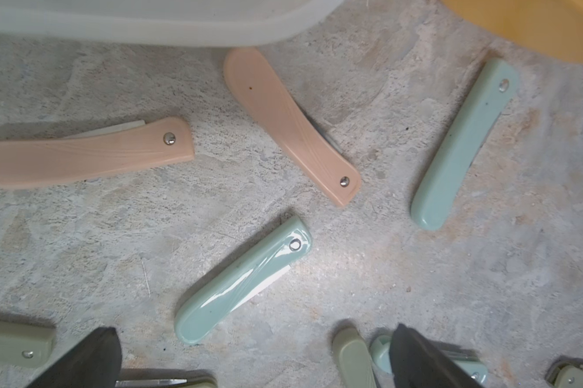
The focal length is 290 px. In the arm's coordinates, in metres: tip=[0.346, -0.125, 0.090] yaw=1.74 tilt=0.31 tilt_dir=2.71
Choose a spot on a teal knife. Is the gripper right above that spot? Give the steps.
Teal knife: pixel (260, 267)
Going straight down, the gripper lands at: (233, 232)
Gap right in the picture ≈ 0.013 m
Gap up in the picture ≈ -0.016 m
Picture right, in the arm's axes = (cos(yaw), sin(yaw)) = (cos(1.74), sin(1.74)) = (-0.168, 0.986)
Picture up, in the arm's axes = (-sin(yaw), cos(yaw)) = (-0.986, -0.168)
Move = gap right * picture right + gap up * picture up = 0.013 * (-0.168, 0.986) + (-0.016) * (-0.986, -0.168) = (0.014, 0.016) m
Goal = tip + move = (0.346, -0.125) + (0.014, 0.016) = (0.360, -0.109) m
Distance to move = sqrt(0.014^2 + 0.016^2) = 0.021 m
Lined up (within 0.02 m)? 0.021 >= 0.02, so no
